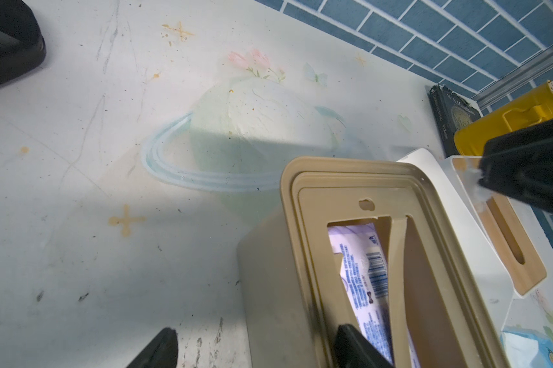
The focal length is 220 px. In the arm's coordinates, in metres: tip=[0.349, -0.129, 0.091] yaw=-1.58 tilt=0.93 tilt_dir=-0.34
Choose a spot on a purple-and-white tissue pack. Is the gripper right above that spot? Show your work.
Purple-and-white tissue pack: at (366, 277)
Spot straight below the gripper: (212, 318)
Gap right in the image ≈ 0.067 m
Gap up in the image ≈ 0.023 m
Image right, in the arm's axes = (cos(yaw), sin(yaw)) = (cos(-1.58), sin(-1.58)) = (-0.009, -1.000)
Image up, in the arm's axes = (-sin(yaw), cos(yaw)) = (1.000, -0.009)
Move = gap right × image right + gap up × image up = 0.067 × (-0.009, -1.000) + 0.023 × (1.000, -0.009) = (0.022, -0.067) m
Goal = tip + move = (0.349, -0.129) + (0.022, -0.067) = (0.371, -0.196) m
Distance to move = √(0.022² + (-0.067)²) = 0.071 m
Lined up (within 0.02 m)? 0.071 ≥ 0.02, so no
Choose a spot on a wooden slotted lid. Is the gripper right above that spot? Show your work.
Wooden slotted lid: at (506, 243)
Spot straight below the gripper: (212, 318)
Gap right in the image ≈ 0.351 m
Gap up in the image ≈ 0.074 m
Image right, in the arm's axes = (cos(yaw), sin(yaw)) = (cos(-1.58), sin(-1.58)) = (-0.009, -1.000)
Image up, in the arm's axes = (-sin(yaw), cos(yaw)) = (1.000, -0.009)
Move = gap right × image right + gap up × image up = 0.351 × (-0.009, -1.000) + 0.074 × (1.000, -0.009) = (0.071, -0.352) m
Goal = tip + move = (0.349, -0.129) + (0.071, -0.352) = (0.420, -0.481) m
Distance to move = √(0.071² + (-0.352)²) = 0.359 m
Lined up (within 0.02 m)? 0.359 ≥ 0.02, so no
